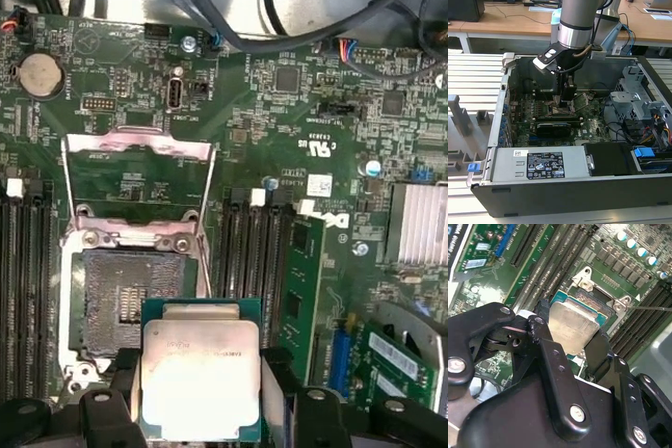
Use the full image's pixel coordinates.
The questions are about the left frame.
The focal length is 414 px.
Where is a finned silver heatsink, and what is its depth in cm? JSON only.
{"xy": [436, 222], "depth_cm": 21.2}
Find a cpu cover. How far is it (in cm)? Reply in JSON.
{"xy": [132, 140], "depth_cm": 16.3}
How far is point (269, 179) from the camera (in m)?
0.208
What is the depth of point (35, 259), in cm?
20.9
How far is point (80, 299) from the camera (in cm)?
21.3
